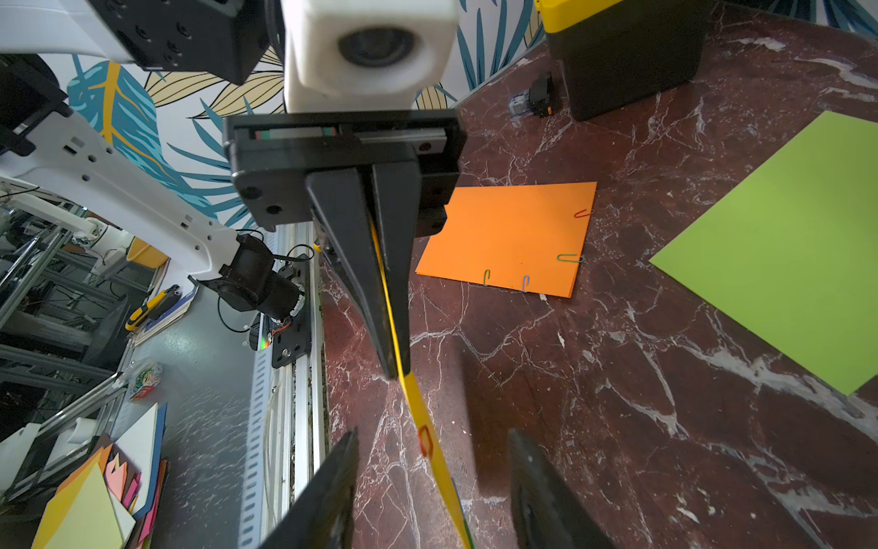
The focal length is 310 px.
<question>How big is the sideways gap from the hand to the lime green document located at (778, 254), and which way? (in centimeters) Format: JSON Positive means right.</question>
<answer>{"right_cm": 29.6}</answer>
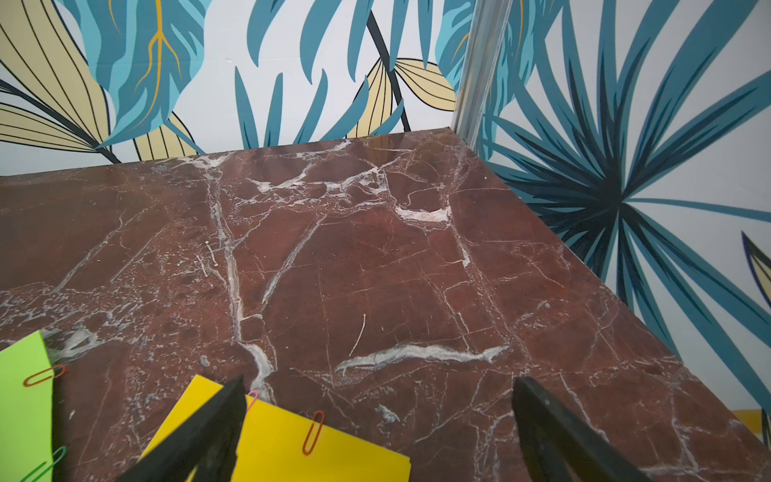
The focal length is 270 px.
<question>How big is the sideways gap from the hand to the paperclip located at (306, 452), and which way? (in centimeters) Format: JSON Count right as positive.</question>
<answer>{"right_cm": -4.3}</answer>
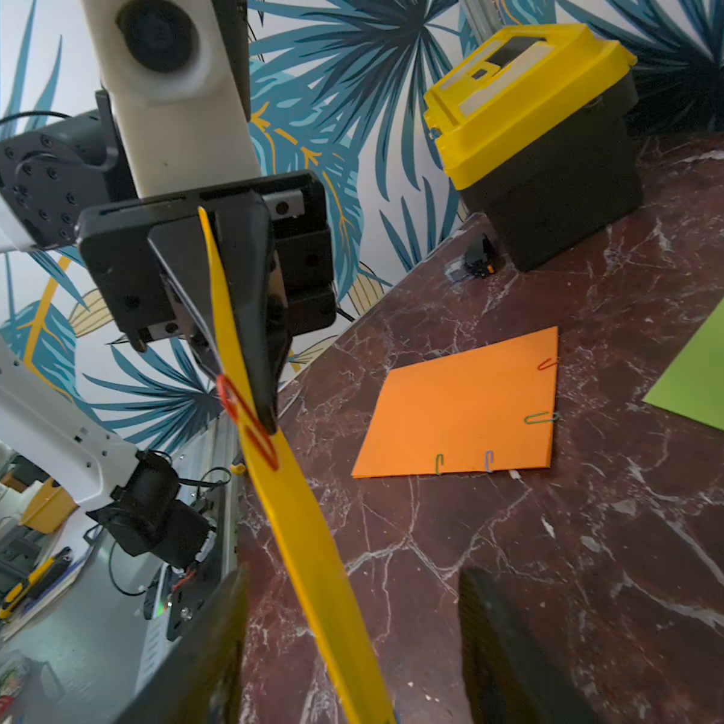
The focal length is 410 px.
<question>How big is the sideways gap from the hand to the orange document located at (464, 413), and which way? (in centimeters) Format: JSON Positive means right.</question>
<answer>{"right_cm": 10.9}</answer>
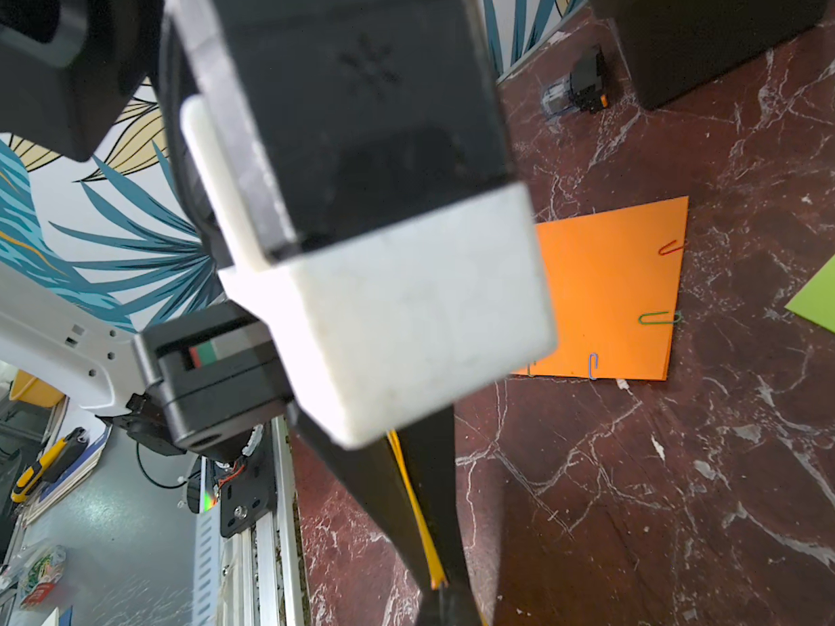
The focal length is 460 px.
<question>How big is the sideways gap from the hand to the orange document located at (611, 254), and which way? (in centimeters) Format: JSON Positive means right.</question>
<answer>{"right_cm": 13.4}</answer>
